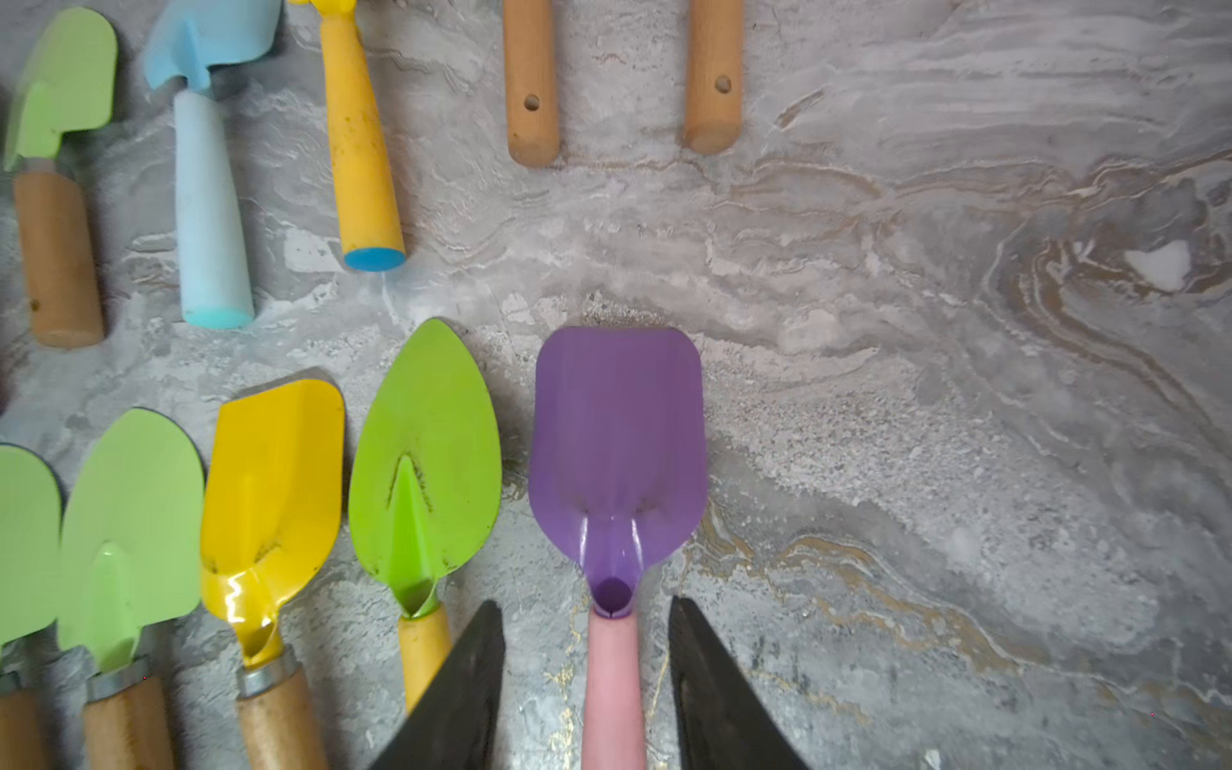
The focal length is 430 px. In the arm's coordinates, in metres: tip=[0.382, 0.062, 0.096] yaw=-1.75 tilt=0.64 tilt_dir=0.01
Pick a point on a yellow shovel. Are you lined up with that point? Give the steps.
Yellow shovel: at (271, 520)
Where the gripper would land if lowered straight down: (617, 560)
Gap right in the picture ≈ -0.142 m
Gap up in the picture ≈ 0.010 m
Picture right, in the arm's axes = (cos(yaw), sin(yaw)) = (cos(-1.75), sin(-1.75)) = (-0.178, -0.984)
Picture up, in the arm's axes = (-sin(yaw), cos(yaw)) = (0.984, -0.178)
Move = gap right · picture right + gap up · picture up = -0.142 · (-0.178, -0.984) + 0.010 · (0.984, -0.178) = (0.035, 0.138) m
Target = tip + move = (0.382, 0.062) + (0.035, 0.138) = (0.417, 0.200) m
Distance to move = √(0.035² + 0.138²) = 0.142 m
Lined up (within 0.02 m)? 0.142 ≥ 0.02, so no
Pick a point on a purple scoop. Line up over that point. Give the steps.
Purple scoop: at (618, 450)
Where the gripper would land if lowered straight down: (617, 560)
Gap right in the picture ≈ 0.000 m
Gap up in the picture ≈ 0.037 m
Picture right, in the arm's axes = (cos(yaw), sin(yaw)) = (cos(-1.75), sin(-1.75)) = (-0.178, -0.984)
Picture up, in the arm's axes = (-sin(yaw), cos(yaw)) = (0.984, -0.178)
Move = gap right · picture right + gap up · picture up = 0.000 · (-0.178, -0.984) + 0.037 · (0.984, -0.178) = (0.036, -0.007) m
Target = tip + move = (0.382, 0.062) + (0.036, -0.007) = (0.418, 0.055) m
Distance to move = √(0.036² + (-0.007)²) = 0.037 m
Lined up already (within 0.02 m)? 0.037 ≥ 0.02, so no
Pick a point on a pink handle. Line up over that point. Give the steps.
Pink handle: at (613, 728)
Where the gripper would land if lowered straight down: (617, 560)
Gap right in the picture ≈ -0.002 m
Gap up in the picture ≈ -0.053 m
Picture right, in the arm's axes = (cos(yaw), sin(yaw)) = (cos(-1.75), sin(-1.75)) = (-0.178, -0.984)
Picture up, in the arm's axes = (-sin(yaw), cos(yaw)) = (0.984, -0.178)
Move = gap right · picture right + gap up · picture up = -0.002 · (-0.178, -0.984) + (-0.053) · (0.984, -0.178) = (-0.052, 0.011) m
Target = tip + move = (0.382, 0.062) + (-0.052, 0.011) = (0.330, 0.073) m
Distance to move = √((-0.052)² + 0.011²) = 0.053 m
Lined up already (within 0.02 m)? 0.053 ≥ 0.02, so no
